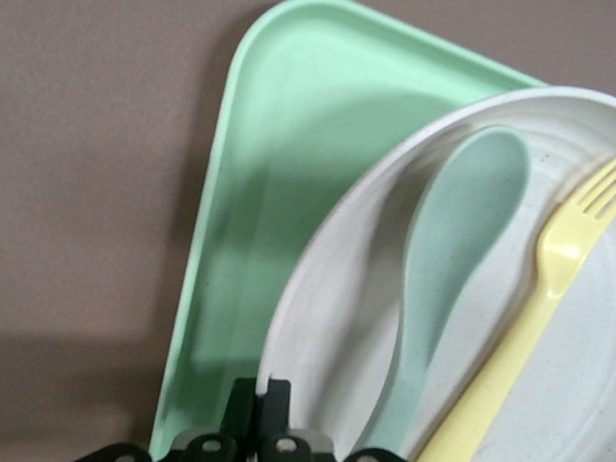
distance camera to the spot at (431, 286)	16.5cm
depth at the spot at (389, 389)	16.7cm
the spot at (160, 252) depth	16.6cm
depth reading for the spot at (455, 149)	15.5cm
